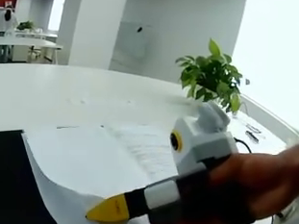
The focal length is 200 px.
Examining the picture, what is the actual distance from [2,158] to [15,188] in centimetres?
7.7

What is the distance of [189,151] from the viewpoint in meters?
0.220

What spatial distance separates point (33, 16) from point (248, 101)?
7214mm

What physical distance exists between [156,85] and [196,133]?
1153 millimetres

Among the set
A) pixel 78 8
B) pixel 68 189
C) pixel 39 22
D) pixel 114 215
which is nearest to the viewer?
pixel 114 215

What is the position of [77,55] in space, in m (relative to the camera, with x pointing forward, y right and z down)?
(2.778, -0.997, -0.868)

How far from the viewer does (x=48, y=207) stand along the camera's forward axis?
8.39 inches

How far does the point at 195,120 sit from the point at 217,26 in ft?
9.209

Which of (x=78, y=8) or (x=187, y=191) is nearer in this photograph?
(x=187, y=191)

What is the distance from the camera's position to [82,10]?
250.8 centimetres

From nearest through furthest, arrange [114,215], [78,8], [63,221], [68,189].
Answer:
1. [114,215]
2. [63,221]
3. [68,189]
4. [78,8]

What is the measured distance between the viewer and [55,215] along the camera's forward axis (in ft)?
0.673

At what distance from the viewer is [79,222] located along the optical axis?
21.1 centimetres

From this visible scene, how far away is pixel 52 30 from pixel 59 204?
6.658 meters

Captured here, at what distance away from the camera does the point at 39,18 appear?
20.279 feet

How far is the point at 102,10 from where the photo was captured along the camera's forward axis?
2715mm

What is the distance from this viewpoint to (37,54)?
4512mm

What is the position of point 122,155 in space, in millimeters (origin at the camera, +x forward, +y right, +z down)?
(385, -52, 84)

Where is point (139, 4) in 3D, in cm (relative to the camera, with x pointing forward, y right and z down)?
(341.5, -3.4, -200.9)

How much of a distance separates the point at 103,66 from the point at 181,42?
1.297m

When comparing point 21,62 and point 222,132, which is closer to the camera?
point 222,132

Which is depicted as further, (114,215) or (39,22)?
(39,22)

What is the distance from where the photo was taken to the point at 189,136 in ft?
0.730
